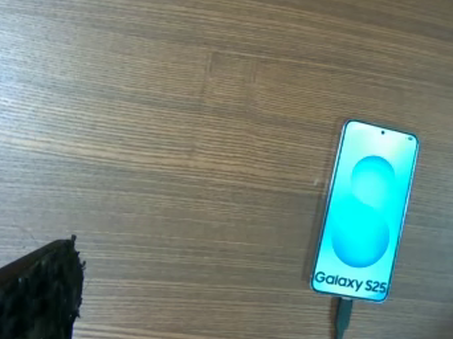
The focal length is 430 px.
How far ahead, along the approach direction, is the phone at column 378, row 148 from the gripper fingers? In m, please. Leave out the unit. 0.248
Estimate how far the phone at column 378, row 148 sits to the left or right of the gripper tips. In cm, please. right: 7.6
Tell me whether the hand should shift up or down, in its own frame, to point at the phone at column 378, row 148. down
